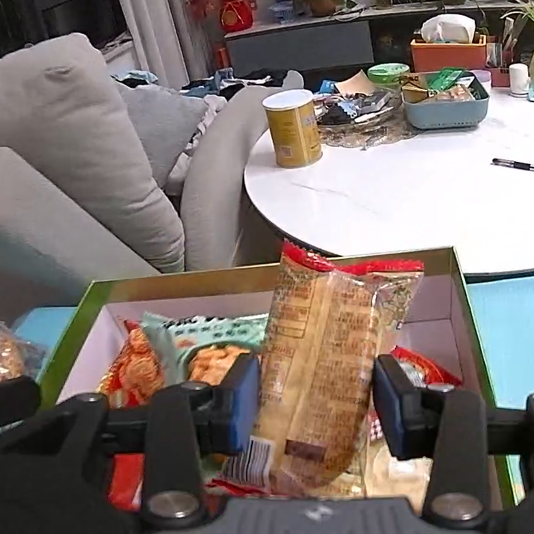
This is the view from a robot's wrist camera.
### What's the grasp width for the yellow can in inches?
about 3.1 inches

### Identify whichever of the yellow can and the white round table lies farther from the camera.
the yellow can

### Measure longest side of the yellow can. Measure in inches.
about 5.3 inches

